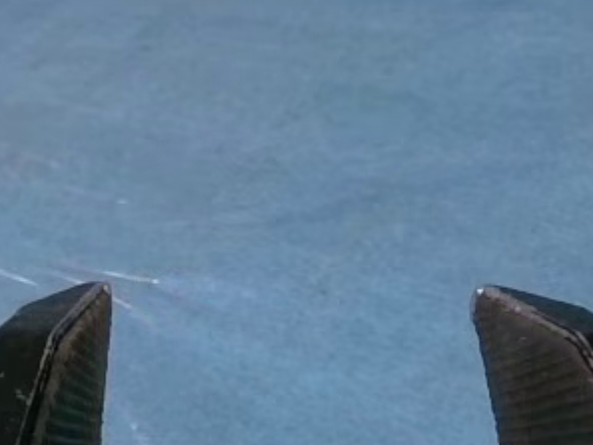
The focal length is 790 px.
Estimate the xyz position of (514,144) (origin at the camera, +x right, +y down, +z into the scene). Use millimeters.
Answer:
(62, -22, 236)

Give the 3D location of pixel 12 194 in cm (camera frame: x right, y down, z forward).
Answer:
(-9.8, -0.9, 26.6)

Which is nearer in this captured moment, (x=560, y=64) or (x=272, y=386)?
(x=272, y=386)

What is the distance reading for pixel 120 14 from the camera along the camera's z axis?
1.139 ft

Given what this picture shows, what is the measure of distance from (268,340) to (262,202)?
2.08 inches

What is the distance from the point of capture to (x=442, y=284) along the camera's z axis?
7.99 inches

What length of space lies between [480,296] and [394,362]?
0.279ft

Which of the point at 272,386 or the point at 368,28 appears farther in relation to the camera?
the point at 368,28

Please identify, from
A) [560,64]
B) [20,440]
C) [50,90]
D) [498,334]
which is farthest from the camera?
[50,90]

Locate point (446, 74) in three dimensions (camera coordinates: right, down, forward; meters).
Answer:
(0.048, -0.048, 0.268)

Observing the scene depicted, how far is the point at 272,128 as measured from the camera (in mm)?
265

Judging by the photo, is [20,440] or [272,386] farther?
[272,386]

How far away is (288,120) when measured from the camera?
0.27 meters

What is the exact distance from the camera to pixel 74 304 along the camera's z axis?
8.8 cm

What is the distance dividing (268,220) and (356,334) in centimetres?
5.1

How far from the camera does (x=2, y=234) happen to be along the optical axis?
0.25 metres

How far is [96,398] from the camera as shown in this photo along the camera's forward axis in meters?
0.09

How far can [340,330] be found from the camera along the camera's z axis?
0.20 meters

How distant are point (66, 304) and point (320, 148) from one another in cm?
17.0

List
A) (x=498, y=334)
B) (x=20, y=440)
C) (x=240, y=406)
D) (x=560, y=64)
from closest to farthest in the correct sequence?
(x=20, y=440) < (x=498, y=334) < (x=240, y=406) < (x=560, y=64)

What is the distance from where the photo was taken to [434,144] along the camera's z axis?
0.24 m

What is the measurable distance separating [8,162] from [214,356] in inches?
5.10

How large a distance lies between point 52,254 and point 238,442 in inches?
3.75
